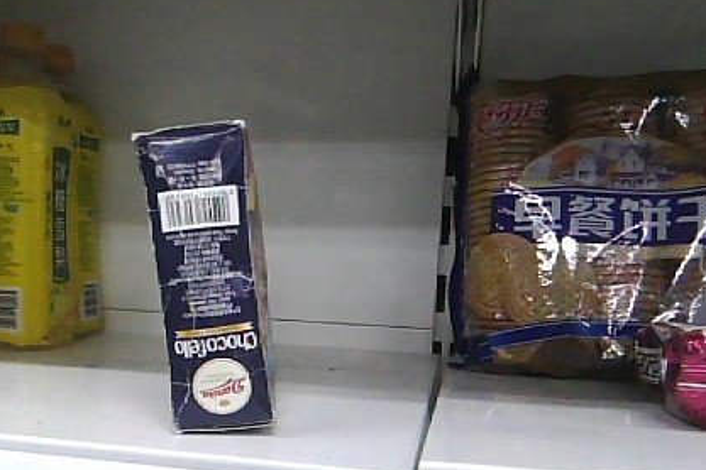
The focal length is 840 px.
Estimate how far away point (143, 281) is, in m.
0.662
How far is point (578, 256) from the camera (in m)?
0.488
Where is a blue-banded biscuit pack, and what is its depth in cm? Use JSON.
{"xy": [195, 166], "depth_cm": 32.0}
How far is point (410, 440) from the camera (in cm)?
34.4
